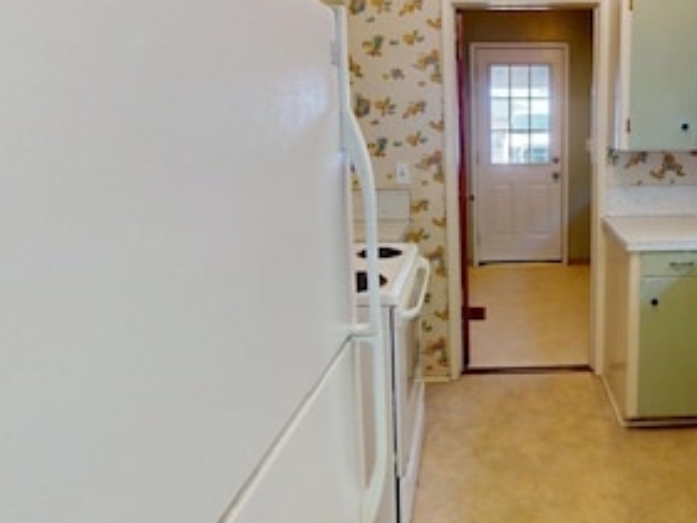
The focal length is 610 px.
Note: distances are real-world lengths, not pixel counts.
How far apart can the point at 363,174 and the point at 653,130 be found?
1.95 m

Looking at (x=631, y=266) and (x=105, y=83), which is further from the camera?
(x=631, y=266)

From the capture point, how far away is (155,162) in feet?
2.03

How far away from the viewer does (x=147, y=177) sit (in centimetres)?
61

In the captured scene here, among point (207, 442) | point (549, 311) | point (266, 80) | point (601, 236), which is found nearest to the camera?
point (207, 442)

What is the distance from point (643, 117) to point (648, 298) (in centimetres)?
85

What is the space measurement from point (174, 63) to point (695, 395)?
2.65 m

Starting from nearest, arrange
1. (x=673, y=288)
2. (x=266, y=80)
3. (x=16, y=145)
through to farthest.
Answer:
(x=16, y=145) → (x=266, y=80) → (x=673, y=288)

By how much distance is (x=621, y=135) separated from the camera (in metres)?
2.60

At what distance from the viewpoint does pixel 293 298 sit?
965 millimetres

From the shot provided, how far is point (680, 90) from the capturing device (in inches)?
97.1

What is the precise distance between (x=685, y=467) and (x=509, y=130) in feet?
12.4

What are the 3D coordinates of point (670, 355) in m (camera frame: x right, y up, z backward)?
(1.42, -0.43, -2.48)

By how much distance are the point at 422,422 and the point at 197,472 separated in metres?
2.29

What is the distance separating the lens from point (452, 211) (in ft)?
10.5

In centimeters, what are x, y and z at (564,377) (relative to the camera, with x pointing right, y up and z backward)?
(119, -65, -324)

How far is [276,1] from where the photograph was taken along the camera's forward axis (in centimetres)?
88

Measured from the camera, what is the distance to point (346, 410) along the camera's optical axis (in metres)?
1.25

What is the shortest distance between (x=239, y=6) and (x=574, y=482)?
7.32 feet

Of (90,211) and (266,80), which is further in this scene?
(266,80)

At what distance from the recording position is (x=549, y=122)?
5336 millimetres

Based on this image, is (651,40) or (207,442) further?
(651,40)

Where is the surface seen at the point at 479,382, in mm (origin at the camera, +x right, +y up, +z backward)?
(735, -656, -3318)
